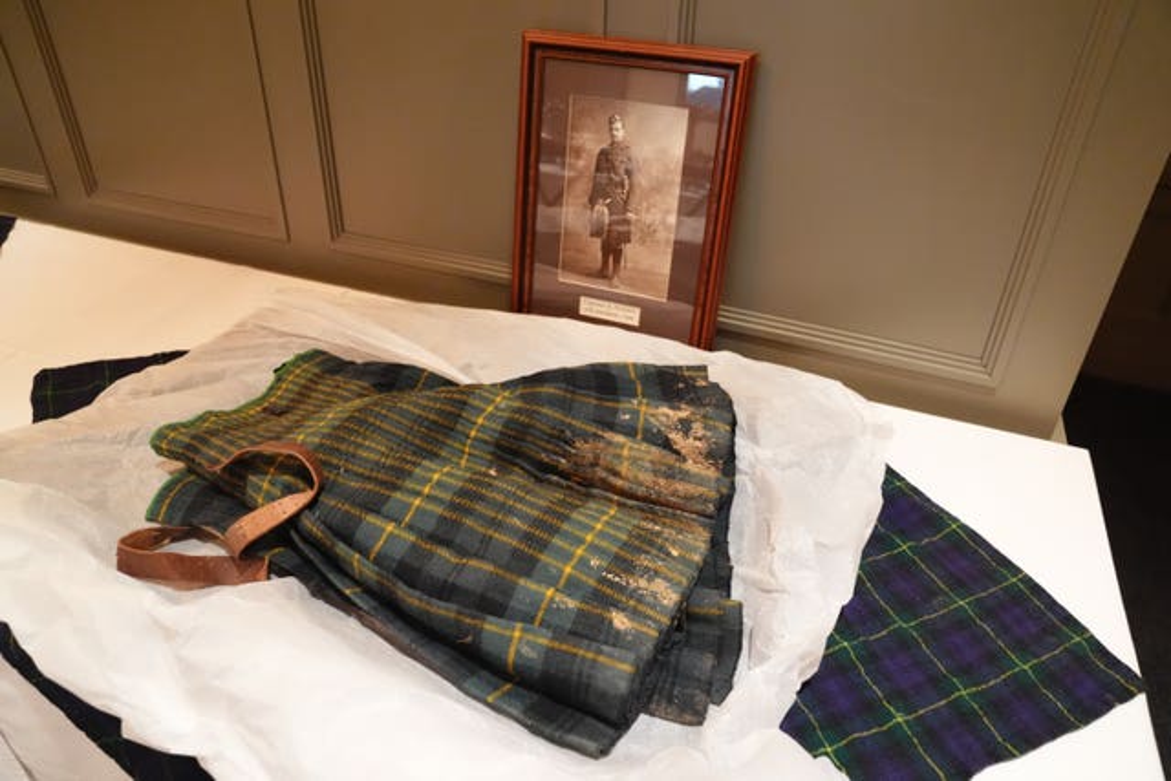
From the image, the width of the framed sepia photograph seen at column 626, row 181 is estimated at 271 mm.
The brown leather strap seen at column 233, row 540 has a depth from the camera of 967 mm.
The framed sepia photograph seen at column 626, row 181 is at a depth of 1360 mm.
